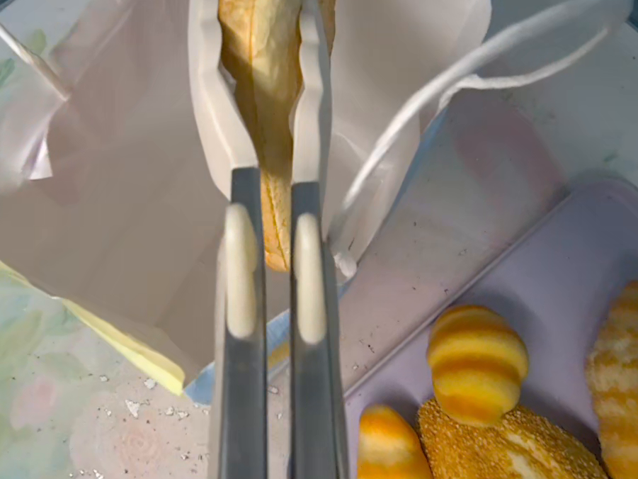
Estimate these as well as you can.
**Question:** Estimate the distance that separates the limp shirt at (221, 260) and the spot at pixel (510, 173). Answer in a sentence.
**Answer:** I don't see any limp shirt in this image.

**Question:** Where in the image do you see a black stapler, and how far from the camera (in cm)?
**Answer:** I don't see any black stapler in this image.

